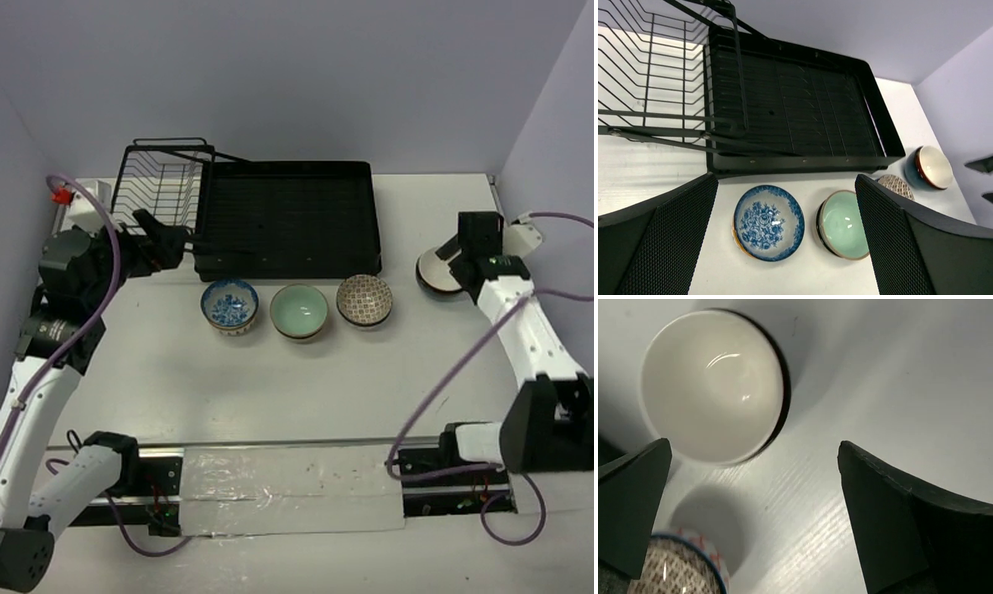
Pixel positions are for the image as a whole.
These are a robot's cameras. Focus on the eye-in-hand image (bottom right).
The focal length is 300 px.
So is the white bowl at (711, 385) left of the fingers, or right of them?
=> Left.
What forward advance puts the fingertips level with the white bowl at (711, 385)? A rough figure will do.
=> 13 centimetres.
